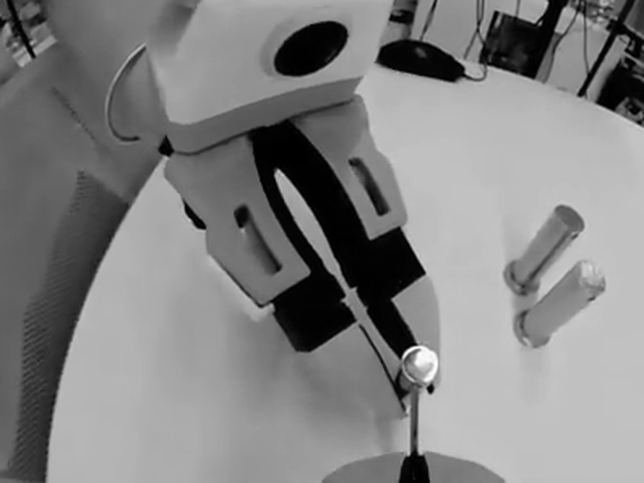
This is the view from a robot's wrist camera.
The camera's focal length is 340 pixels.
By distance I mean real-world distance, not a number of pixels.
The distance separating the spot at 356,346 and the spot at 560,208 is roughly 13.3cm.
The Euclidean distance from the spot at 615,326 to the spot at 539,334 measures 8.3cm.
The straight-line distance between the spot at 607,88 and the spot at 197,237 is 234.2cm.
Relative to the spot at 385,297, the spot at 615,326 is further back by 4.5cm.
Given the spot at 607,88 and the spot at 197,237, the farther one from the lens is the spot at 607,88.
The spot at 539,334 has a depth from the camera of 16.0cm.
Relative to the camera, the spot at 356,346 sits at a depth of 11.6cm.
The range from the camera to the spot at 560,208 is 15.3cm.
